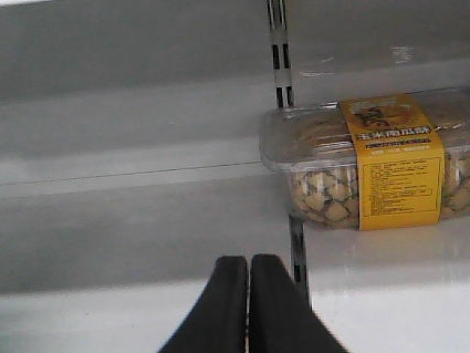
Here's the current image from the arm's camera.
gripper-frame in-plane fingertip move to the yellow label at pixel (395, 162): right: 13.2 cm and down: 9.9 cm
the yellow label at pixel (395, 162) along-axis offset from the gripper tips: 33.9 cm
